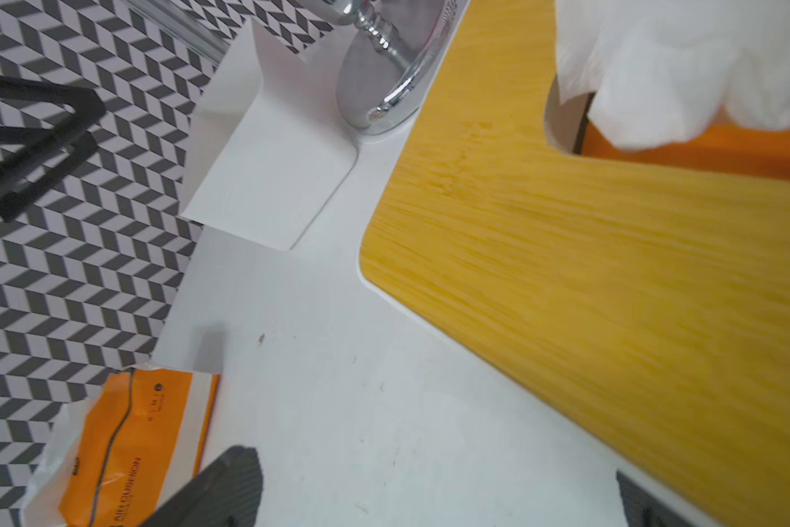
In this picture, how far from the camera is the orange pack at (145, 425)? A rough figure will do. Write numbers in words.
thirty-two centimetres

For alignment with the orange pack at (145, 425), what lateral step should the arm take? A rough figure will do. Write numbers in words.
left: twenty-three centimetres

